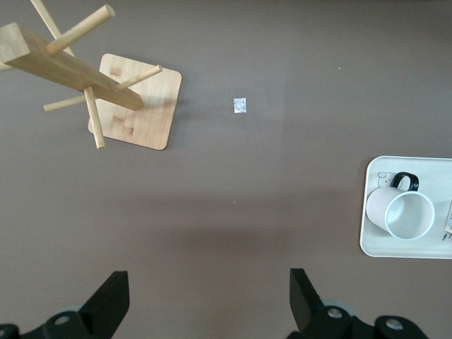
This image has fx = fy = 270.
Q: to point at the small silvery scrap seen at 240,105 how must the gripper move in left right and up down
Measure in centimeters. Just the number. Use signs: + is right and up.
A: (3.4, 16.3)
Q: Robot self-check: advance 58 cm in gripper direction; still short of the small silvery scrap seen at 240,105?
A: no
